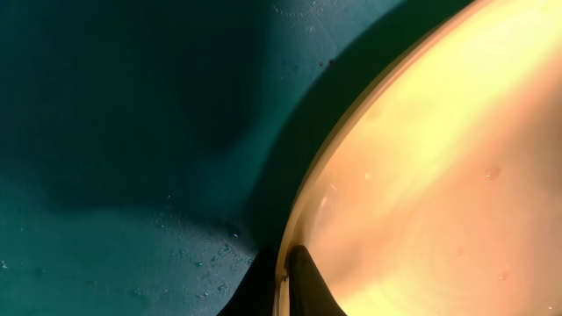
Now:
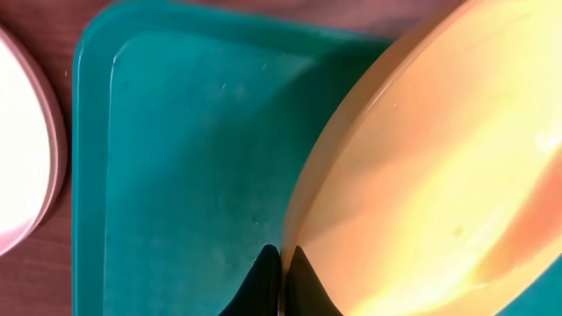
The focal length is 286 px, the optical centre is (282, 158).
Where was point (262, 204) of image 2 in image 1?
[145, 268]
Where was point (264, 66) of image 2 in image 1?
out of view
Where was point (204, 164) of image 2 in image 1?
out of view
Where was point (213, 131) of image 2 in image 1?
out of view
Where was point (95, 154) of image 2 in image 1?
out of view
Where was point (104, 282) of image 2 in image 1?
out of view
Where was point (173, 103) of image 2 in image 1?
out of view
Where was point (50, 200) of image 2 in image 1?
out of view
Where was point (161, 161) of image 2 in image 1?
out of view
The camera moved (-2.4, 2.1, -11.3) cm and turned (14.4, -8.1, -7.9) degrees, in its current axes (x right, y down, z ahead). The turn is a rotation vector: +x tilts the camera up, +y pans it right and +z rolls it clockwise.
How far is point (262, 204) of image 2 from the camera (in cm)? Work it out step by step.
Same point in image 1: (145, 268)
Lens distortion: small
Corrected for the turn = (145, 268) rotated by (-14.4, 8.1, 7.9) degrees = (159, 331)
Parallax in y = 331 - 204 = 127 px
Pixels from centre = 331 - 158 = 173 px
Depth = (focal length * move down - pixels from centre * move ahead) / parallax = (286 * 2.1 - 173 * (-11.3)) / 127 = (600.6 - (-1954.9)) / 127 = 2555.5 / 127 = 20.1 cm
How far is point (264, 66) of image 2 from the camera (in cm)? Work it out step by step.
Same point in image 1: out of view, so can't triangulate
Depth ≈ 17.9 cm
